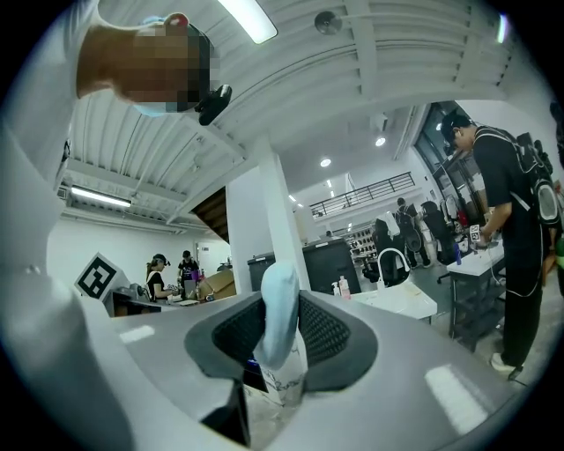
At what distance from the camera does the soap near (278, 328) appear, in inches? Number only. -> 3.3
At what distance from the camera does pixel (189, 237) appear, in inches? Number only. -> 149.8
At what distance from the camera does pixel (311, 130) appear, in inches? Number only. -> 56.1
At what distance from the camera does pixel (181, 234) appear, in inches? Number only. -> 141.2
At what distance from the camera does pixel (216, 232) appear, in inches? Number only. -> 128.8
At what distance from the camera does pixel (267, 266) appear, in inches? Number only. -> 61.5
